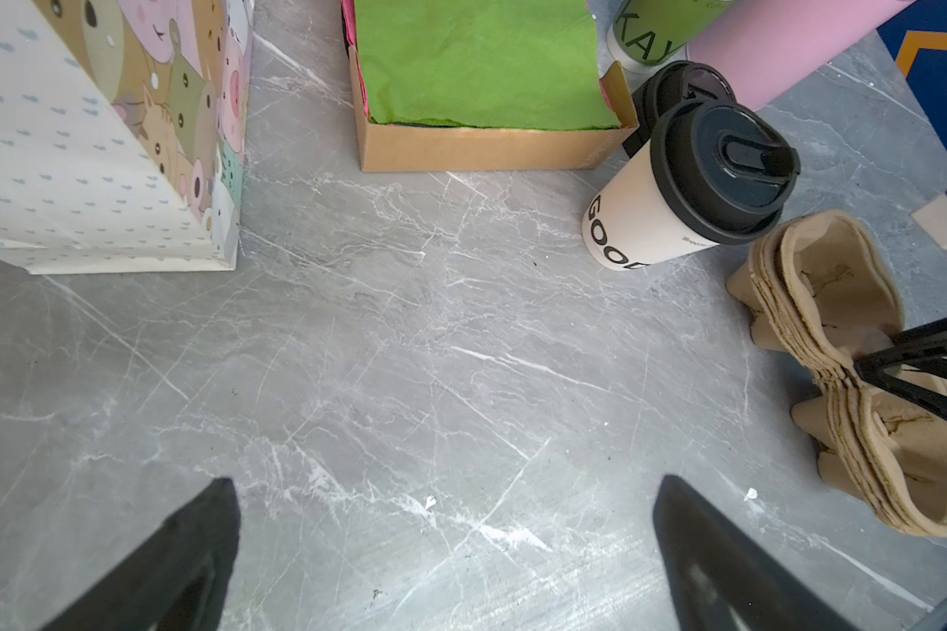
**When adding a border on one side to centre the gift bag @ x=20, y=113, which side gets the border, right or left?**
Left.

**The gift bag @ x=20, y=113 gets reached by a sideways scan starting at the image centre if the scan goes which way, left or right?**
Left.

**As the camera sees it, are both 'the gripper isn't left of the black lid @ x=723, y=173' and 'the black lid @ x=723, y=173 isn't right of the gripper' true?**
No.

